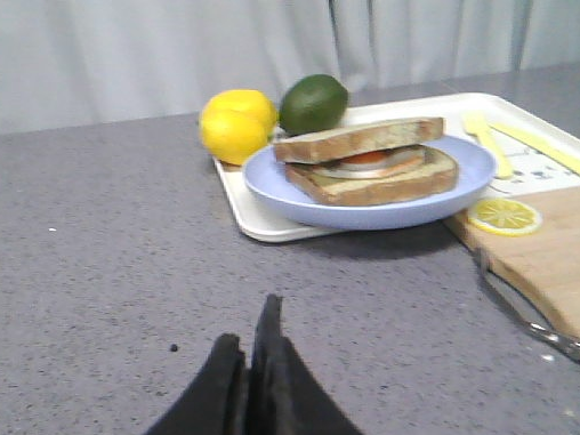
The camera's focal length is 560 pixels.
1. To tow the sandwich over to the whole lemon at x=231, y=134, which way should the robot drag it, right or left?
Left.
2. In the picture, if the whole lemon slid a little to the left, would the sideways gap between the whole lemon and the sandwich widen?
Yes.
